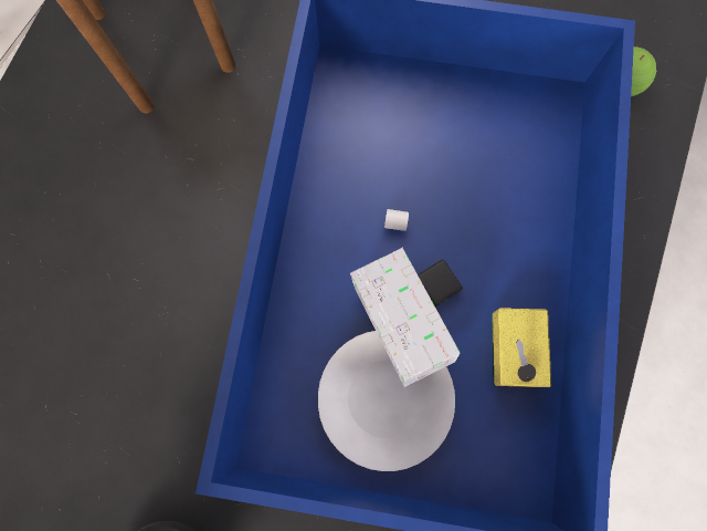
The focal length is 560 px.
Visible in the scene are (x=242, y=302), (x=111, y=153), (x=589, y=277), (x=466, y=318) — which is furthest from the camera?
(x=111, y=153)

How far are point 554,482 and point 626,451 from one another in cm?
94.6

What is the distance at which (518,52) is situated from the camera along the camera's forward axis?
738 mm

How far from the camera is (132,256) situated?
728 mm

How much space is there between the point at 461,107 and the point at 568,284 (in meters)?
0.278

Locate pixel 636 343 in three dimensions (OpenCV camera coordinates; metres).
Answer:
(0.354, 0.097, 0.698)

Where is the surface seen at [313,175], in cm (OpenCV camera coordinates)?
(-5.4, -12.1, 74.8)

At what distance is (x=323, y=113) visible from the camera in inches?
30.28

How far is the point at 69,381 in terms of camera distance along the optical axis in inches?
27.23

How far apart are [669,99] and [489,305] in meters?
0.393

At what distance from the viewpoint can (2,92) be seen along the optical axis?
0.783 meters

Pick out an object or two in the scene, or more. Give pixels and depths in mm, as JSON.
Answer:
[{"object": "key", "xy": [525, 366], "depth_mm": 638}, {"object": "plate", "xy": [382, 407], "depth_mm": 675}, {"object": "sponge", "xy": [533, 341], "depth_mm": 657}, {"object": "charger", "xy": [440, 282], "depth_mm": 697}]

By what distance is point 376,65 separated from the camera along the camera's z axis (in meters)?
0.785

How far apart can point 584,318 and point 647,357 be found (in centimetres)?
102.1

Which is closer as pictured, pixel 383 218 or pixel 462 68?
pixel 383 218

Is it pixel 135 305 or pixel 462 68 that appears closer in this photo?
pixel 135 305

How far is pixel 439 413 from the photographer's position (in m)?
0.664

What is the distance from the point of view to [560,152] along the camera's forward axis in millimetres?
754
